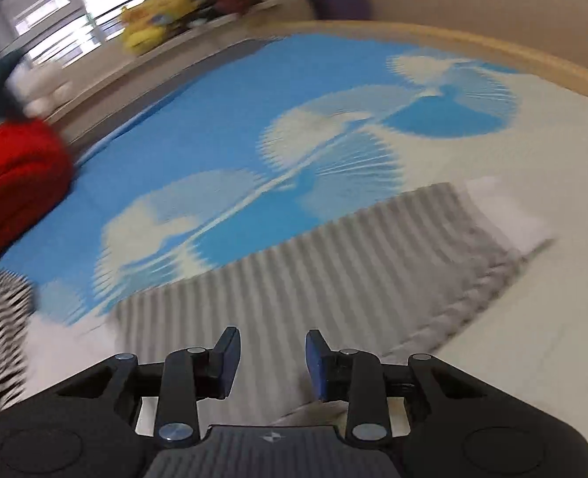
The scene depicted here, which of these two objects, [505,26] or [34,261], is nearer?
[34,261]

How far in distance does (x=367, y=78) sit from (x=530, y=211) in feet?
1.38

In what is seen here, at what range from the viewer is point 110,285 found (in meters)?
0.36

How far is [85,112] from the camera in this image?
95.8cm

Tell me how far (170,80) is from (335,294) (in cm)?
112.9

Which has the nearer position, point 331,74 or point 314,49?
point 331,74

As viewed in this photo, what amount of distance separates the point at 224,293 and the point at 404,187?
215mm

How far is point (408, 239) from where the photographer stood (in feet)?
0.91

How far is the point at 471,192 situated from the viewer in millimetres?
306

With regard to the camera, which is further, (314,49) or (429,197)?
(314,49)

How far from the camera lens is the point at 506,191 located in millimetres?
294

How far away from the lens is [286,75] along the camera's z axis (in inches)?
27.57

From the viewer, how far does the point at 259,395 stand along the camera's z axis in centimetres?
20.8

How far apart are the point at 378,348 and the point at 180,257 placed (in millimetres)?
243

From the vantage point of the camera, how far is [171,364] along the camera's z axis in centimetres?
8.2

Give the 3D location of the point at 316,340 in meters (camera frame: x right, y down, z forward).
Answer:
(0.008, 0.037, 0.116)

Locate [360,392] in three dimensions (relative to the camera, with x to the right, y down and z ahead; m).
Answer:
(0.016, 0.036, 0.072)
